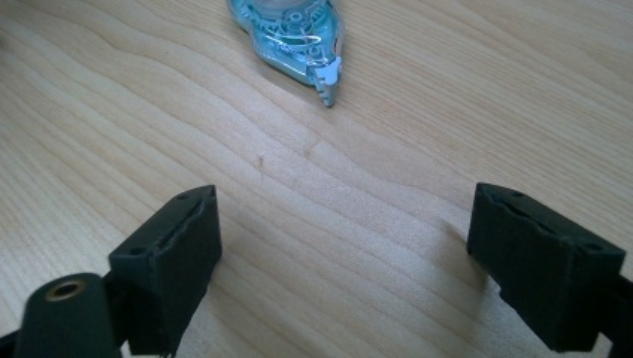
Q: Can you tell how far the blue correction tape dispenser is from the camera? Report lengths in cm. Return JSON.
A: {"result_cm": 13.4}
